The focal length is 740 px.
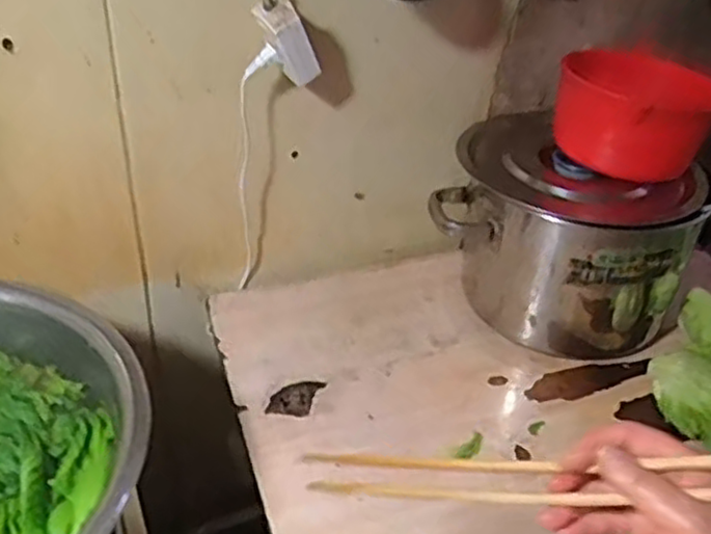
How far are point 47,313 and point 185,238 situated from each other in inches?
10.99

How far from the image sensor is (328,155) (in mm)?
996

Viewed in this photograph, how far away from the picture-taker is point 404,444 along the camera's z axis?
840 mm

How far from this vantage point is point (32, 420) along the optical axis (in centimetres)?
70.3

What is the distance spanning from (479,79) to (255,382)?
49.9cm

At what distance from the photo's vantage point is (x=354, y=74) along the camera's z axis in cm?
93.4

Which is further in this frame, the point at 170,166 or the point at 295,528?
the point at 170,166

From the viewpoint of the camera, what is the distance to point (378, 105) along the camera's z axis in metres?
0.973

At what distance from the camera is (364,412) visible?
862 millimetres

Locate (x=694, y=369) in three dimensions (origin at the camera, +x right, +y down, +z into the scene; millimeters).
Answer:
(394, 119, 851)

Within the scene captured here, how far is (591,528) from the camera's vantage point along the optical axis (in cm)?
42.4

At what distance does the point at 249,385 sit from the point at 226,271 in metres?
0.196

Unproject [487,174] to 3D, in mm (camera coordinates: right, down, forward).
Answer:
(159, -112, 887)

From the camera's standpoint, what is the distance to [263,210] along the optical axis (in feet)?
3.298

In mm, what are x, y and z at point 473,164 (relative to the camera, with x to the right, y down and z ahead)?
(145, -126, 905)

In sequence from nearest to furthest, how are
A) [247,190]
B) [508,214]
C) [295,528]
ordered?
[295,528] → [508,214] → [247,190]

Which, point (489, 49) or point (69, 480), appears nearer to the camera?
point (69, 480)

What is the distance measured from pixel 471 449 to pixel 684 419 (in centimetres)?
25.4

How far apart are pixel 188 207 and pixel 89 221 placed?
123 millimetres

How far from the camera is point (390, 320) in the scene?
100.4cm

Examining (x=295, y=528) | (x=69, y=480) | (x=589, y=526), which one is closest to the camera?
(x=589, y=526)

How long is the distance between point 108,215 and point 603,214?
605 mm

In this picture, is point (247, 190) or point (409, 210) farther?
point (409, 210)
